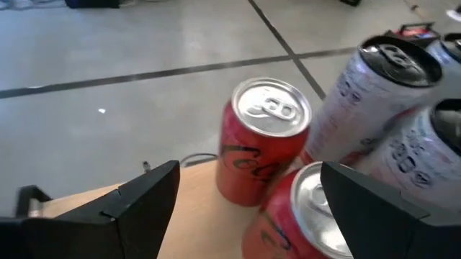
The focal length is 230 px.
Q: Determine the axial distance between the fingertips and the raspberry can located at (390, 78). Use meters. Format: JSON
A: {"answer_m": 0.050}
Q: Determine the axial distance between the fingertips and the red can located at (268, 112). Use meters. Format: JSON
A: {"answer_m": 0.055}
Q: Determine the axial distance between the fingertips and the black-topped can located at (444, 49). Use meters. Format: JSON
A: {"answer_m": 0.088}
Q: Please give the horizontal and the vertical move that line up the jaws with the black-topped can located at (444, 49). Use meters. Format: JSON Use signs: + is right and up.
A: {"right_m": 0.149, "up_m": 0.054}
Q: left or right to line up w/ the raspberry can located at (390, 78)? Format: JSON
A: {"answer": "right"}
